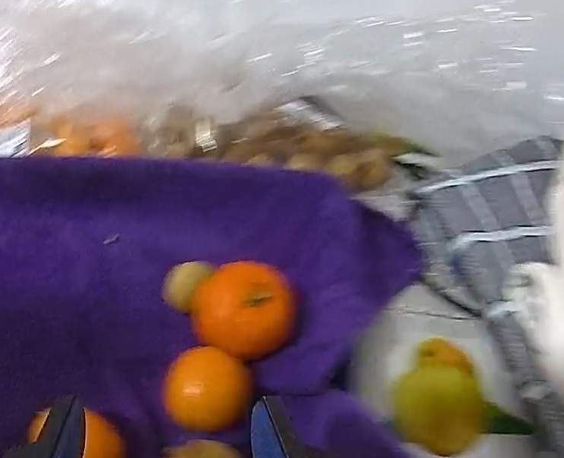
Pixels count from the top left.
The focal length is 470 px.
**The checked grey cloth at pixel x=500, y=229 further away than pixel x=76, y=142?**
nope

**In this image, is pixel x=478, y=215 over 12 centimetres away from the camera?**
yep

